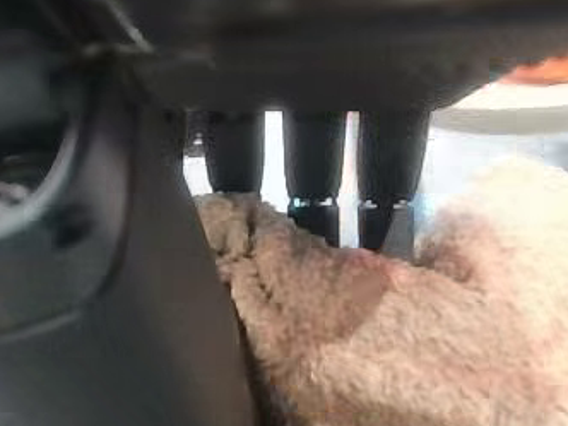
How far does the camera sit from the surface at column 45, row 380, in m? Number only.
0.054
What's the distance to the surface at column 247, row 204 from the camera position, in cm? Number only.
10.2
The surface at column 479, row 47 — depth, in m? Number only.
0.062
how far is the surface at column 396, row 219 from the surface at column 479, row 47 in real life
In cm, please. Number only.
6.6
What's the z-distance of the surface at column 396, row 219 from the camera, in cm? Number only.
12.4
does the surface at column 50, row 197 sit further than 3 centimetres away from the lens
yes
